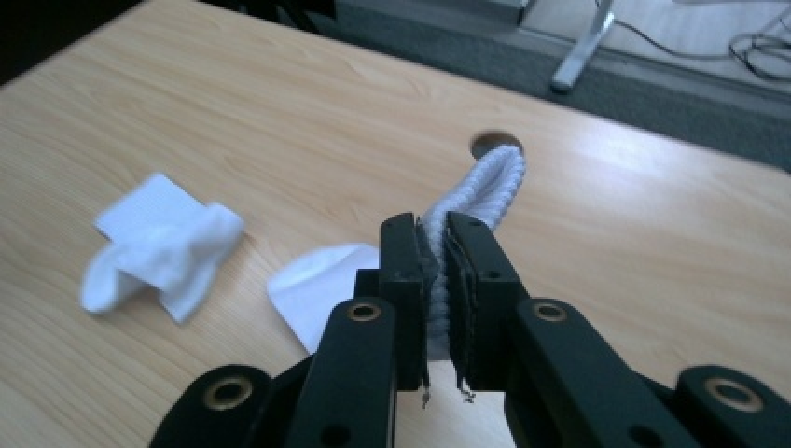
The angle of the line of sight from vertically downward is 33 degrees.
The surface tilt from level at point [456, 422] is 0 degrees.
